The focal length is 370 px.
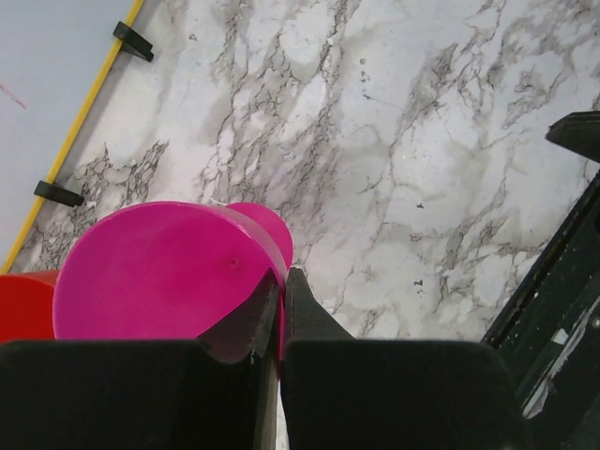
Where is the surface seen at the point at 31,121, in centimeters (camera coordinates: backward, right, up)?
(-29.1, -21.7, 8.7)

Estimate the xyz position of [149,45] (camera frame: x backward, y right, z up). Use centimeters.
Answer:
(-32.6, -13.8, 16.5)

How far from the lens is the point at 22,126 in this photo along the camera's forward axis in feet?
0.945

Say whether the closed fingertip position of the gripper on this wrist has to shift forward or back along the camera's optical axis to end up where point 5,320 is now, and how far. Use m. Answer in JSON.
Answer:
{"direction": "forward", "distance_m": 0.066}

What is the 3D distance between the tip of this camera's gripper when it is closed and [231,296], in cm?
4.5

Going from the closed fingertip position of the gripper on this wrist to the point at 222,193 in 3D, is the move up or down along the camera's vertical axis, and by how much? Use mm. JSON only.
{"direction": "up", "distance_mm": 54}

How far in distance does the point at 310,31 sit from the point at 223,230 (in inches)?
11.04

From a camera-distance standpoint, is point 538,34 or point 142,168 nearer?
point 142,168

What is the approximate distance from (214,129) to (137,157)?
7.7 centimetres

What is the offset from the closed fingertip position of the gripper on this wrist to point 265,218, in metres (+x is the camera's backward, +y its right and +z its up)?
(-0.131, -0.022, 0.027)

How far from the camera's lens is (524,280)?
389 millimetres

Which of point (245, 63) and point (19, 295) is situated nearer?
point (19, 295)

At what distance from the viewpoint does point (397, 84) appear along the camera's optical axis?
14.57 inches

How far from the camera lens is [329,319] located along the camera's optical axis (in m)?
0.092

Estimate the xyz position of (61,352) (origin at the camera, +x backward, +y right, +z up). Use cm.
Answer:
(-3.3, -2.2, -1.1)

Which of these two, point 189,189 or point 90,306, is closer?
point 90,306

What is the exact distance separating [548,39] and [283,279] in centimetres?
42.8

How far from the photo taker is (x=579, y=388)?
395 millimetres

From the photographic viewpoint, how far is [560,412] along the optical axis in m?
0.394

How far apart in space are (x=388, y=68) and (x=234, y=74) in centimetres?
15.4

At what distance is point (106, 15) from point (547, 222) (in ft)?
1.535

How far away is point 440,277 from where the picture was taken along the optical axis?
1.245ft

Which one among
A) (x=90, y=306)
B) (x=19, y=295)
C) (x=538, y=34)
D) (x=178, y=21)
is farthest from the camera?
(x=538, y=34)

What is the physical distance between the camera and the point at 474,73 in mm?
378

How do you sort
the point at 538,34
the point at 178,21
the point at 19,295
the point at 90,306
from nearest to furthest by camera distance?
the point at 90,306 → the point at 19,295 → the point at 178,21 → the point at 538,34

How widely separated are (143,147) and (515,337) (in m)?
0.427

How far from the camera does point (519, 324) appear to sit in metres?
0.390
